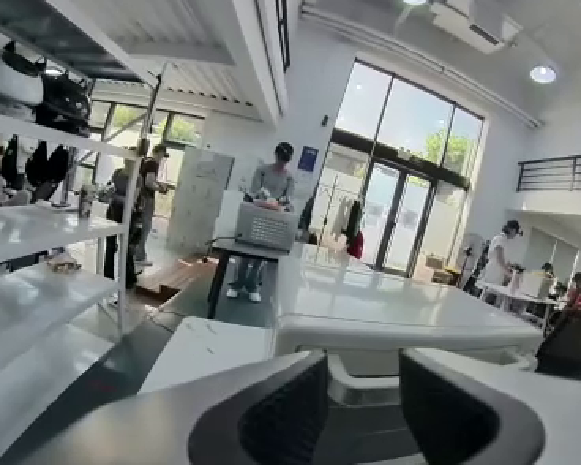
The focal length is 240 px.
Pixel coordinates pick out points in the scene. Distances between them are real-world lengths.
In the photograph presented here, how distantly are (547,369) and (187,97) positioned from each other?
20.421 ft

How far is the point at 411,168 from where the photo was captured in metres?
4.65

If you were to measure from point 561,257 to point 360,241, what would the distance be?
5790 mm

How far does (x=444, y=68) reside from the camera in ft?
12.32

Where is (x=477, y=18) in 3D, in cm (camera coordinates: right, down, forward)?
(276.9, -366.0, 227.1)

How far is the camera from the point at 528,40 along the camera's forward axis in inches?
95.64

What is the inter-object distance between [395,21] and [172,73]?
4585mm

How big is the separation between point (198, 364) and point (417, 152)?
18.046 feet

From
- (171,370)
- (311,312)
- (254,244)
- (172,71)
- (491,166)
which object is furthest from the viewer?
(491,166)

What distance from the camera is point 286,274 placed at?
355mm

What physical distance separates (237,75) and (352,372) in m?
4.09

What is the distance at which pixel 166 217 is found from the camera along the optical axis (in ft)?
15.29

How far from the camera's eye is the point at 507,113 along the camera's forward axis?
397.1cm

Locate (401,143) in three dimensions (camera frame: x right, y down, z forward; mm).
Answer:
(2353, -2005, 4615)

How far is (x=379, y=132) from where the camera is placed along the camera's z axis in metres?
4.61

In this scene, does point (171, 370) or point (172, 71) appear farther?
point (172, 71)

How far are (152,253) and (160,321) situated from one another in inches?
94.52

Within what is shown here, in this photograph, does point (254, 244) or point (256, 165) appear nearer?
point (254, 244)

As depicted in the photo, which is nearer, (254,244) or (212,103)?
(254,244)

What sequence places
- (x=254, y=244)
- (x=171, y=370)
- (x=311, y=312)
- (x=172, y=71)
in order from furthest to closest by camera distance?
1. (x=172, y=71)
2. (x=254, y=244)
3. (x=171, y=370)
4. (x=311, y=312)

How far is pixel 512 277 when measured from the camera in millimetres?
1855

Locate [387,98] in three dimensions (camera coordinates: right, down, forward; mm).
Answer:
(1991, -3003, 4519)

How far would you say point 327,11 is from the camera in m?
3.69
